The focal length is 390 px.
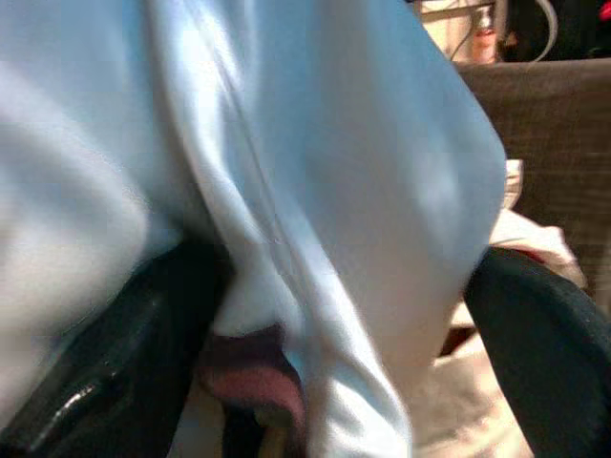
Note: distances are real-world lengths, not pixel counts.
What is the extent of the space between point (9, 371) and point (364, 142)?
0.08m

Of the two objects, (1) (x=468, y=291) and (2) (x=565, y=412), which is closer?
(2) (x=565, y=412)

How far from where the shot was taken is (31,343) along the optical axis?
0.06 m

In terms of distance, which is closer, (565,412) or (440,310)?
(565,412)

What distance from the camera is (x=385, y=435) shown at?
0.08m

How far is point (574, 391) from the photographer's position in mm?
64

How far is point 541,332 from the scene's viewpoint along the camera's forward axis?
0.235ft

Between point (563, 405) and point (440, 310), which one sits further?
point (440, 310)

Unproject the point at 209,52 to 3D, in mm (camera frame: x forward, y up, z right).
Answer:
(73, 33, -19)

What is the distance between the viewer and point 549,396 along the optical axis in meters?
0.07

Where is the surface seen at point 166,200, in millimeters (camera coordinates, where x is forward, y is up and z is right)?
(75, 5, -28)

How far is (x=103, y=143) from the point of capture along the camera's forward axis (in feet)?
0.23

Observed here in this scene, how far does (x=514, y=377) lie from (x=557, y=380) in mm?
12

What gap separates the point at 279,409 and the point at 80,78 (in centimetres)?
7.2

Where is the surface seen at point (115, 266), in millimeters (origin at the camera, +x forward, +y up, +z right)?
(70, -7, -35)

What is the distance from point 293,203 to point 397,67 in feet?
0.12

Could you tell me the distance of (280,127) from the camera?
0.262 ft

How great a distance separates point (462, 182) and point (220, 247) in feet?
0.18

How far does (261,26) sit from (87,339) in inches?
2.57

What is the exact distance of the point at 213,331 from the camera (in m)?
0.08

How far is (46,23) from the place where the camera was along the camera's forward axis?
2.61 inches
